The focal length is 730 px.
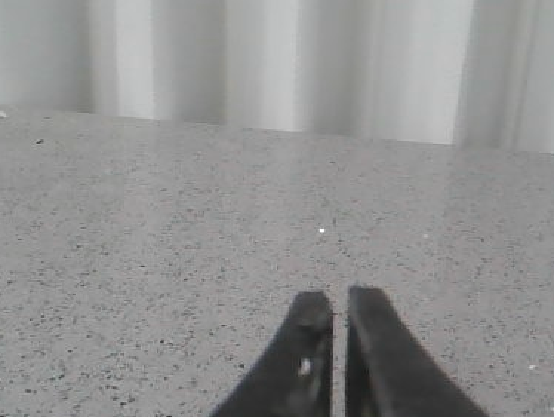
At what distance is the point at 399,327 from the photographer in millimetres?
100

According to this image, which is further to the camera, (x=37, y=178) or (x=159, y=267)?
(x=37, y=178)

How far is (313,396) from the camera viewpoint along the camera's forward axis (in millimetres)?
83

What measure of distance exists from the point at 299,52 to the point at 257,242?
0.263 metres

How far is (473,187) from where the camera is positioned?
1.977 feet

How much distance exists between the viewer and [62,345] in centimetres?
38.9

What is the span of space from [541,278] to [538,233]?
2.65 inches

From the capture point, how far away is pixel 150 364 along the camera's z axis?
1.232 ft

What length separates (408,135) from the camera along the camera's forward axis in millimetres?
713

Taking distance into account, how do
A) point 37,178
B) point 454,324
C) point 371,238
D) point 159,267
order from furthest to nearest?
point 37,178 → point 371,238 → point 159,267 → point 454,324

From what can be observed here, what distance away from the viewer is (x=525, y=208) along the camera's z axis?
566mm

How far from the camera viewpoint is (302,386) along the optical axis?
3.31 inches

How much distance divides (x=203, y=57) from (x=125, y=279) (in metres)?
0.321

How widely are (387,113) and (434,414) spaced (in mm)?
648

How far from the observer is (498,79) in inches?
26.48

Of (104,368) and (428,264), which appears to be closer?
(104,368)

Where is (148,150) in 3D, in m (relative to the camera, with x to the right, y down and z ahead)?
(-0.111, -0.051, 0.645)

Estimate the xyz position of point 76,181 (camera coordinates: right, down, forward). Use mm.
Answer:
(-152, -21, 575)

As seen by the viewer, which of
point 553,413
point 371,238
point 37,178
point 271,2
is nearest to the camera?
point 553,413

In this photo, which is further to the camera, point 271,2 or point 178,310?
point 271,2

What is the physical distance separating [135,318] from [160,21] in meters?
0.371

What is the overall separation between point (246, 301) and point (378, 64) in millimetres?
341

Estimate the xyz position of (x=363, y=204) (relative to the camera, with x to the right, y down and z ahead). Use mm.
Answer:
(67, -3, 562)
